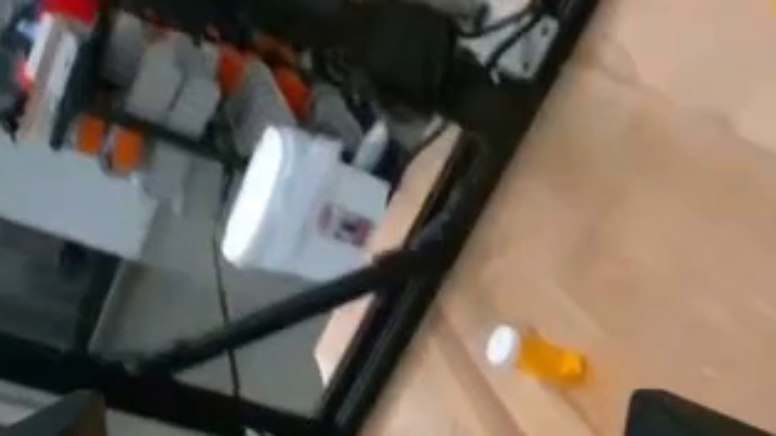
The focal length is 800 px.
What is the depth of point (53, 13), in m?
2.608
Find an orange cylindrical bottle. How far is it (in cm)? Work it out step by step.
Pixel: (516, 350)
Edges: (488, 341), (585, 370)
Span in pixels = √((585 - 488)² + (370 - 341)²) = 101 px
True span ≈ 6.7 cm
Depth = focal length · true span / span in pixels = 800 · 6.7 / 101 = 53.1 cm
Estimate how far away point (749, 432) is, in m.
0.089
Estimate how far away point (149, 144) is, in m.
2.734
